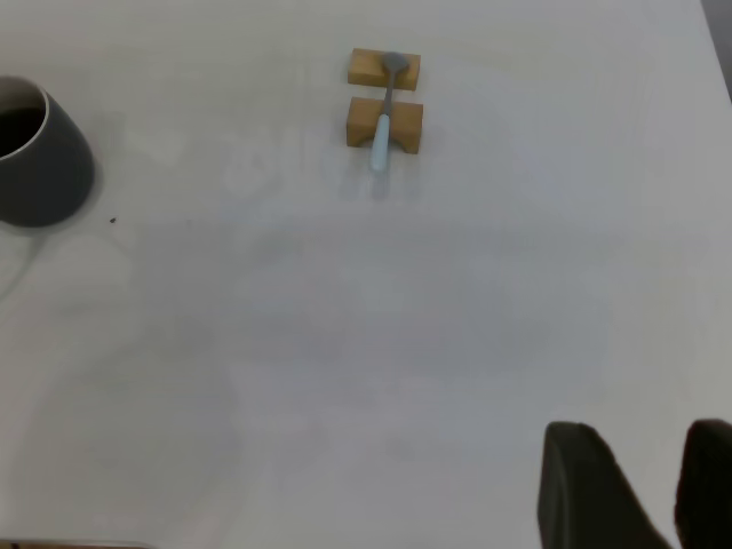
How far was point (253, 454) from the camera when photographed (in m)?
0.46

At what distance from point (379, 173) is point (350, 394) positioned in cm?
19.5

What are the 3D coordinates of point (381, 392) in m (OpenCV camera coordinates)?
(0.015, 0.078, 0.486)

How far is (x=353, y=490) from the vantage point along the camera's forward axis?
0.45 meters

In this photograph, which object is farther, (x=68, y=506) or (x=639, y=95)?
(x=639, y=95)

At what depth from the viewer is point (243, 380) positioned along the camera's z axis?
0.49 meters

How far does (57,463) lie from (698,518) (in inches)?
17.04

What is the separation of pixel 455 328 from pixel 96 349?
259mm

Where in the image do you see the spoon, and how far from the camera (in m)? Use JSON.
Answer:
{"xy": [383, 120], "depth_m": 0.570}

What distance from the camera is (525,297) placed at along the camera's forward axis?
52.3cm

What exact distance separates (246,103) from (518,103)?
239 millimetres

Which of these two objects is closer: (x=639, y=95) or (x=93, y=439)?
(x=93, y=439)

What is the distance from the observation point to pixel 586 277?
53.2 centimetres

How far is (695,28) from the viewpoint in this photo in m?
0.66

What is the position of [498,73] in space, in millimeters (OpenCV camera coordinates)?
(125, -188, 633)

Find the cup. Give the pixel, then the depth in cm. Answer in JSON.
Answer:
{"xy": [40, 166], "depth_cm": 50.7}

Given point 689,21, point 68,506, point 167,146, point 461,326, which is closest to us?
point 68,506

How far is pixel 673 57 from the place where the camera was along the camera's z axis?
2.112ft

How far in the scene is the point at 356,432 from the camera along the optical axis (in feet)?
1.55
